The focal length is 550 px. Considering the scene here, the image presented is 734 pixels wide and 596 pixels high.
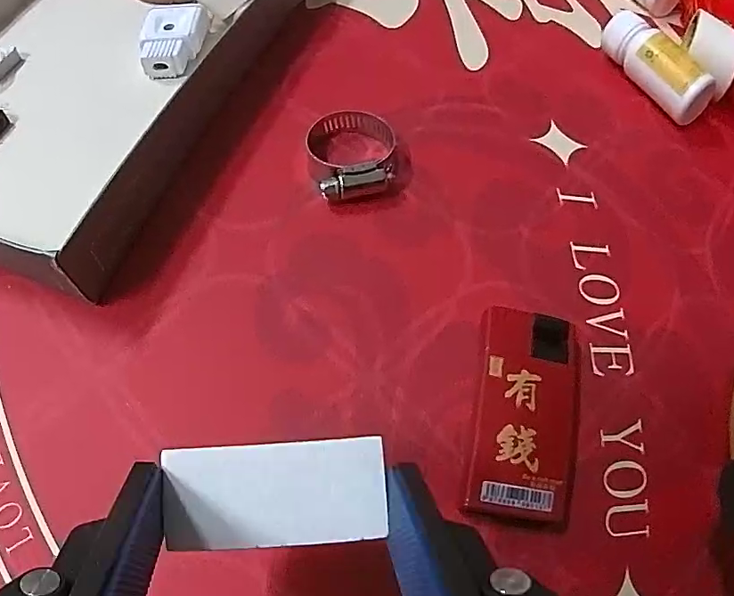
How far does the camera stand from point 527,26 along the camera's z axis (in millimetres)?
281

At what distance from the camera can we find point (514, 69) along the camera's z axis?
25.9 cm

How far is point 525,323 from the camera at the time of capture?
179 millimetres

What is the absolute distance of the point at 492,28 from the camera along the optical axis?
0.903ft

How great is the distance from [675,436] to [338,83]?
0.678 feet

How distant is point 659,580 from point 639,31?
9.93 inches

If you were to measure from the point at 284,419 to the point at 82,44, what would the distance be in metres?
0.240

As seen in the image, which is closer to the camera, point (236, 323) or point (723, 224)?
point (236, 323)

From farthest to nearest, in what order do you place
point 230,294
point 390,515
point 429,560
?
point 230,294 > point 390,515 > point 429,560

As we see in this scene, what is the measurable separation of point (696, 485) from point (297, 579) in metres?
0.145

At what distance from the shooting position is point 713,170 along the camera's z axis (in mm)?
240

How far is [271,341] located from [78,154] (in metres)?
0.128

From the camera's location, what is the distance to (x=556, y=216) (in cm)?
21.5

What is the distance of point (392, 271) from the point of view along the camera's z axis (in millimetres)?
197

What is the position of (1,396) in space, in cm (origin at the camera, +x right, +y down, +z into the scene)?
(-13.2, 3.5, 16.5)

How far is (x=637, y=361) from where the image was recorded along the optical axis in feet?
0.615

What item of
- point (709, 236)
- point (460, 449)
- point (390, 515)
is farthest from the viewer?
point (709, 236)

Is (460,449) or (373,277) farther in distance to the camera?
(373,277)

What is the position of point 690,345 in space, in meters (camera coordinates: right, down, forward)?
(0.132, 0.016, 0.192)

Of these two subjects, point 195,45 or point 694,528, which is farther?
point 195,45

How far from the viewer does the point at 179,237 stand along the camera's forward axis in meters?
0.199

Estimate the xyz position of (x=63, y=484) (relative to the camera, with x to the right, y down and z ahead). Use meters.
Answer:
(-0.099, 0.061, 0.153)
